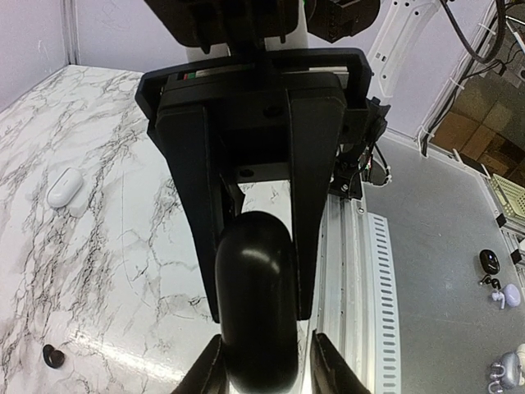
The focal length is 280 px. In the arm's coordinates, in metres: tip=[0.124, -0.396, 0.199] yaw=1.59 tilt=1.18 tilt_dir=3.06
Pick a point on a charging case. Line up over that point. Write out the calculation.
Charging case: at (256, 304)
Spot straight below the gripper: (270, 346)
Error right in the image: about -0.011 m
Error up in the image: about 0.006 m
Image right, in the arm's axes = (cos(yaw), sin(yaw)) = (cos(1.59), sin(1.59)) = (-0.019, 1.000)
Image up, in the arm's axes = (-sin(yaw), cos(yaw)) = (-1.000, -0.019)
Move = error right * image right + error up * image up = -0.011 * (-0.019, 1.000) + 0.006 * (-1.000, -0.019) = (-0.006, -0.011) m
Goal = tip + move = (0.124, -0.396) + (-0.006, -0.011) = (0.118, -0.407) m
Length of the move = sqrt((-0.006)^2 + (-0.011)^2) = 0.013 m
Lined up already (within 0.02 m)? 0.013 < 0.02, so yes
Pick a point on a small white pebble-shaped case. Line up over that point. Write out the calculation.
Small white pebble-shaped case: at (65, 187)
Spot straight below the gripper: (270, 346)
Error right in the image: about -0.242 m
Error up in the image: about 0.198 m
Image right, in the arm's axes = (cos(yaw), sin(yaw)) = (cos(1.59), sin(1.59)) = (-0.019, 1.000)
Image up, in the arm's axes = (-sin(yaw), cos(yaw)) = (-1.000, -0.019)
Move = error right * image right + error up * image up = -0.242 * (-0.019, 1.000) + 0.198 * (-1.000, -0.019) = (-0.193, -0.246) m
Goal = tip + move = (0.124, -0.396) + (-0.193, -0.246) = (-0.069, -0.642) m
Length of the move = sqrt((-0.193)^2 + (-0.246)^2) = 0.313 m
Lined up already (within 0.02 m)? 0.313 >= 0.02, so no
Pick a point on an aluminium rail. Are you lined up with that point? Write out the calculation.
Aluminium rail: at (353, 280)
Spot straight below the gripper: (270, 346)
Error right in the image: about 0.158 m
Error up in the image: about 0.133 m
Image right, in the arm's axes = (cos(yaw), sin(yaw)) = (cos(1.59), sin(1.59)) = (-0.019, 1.000)
Image up, in the arm's axes = (-sin(yaw), cos(yaw)) = (-1.000, -0.019)
Move = error right * image right + error up * image up = 0.158 * (-0.019, 1.000) + 0.133 * (-1.000, -0.019) = (-0.136, 0.155) m
Goal = tip + move = (0.124, -0.396) + (-0.136, 0.155) = (-0.012, -0.241) m
Length of the move = sqrt((-0.136)^2 + 0.155^2) = 0.206 m
Lined up (within 0.02 m)? 0.206 >= 0.02, so no
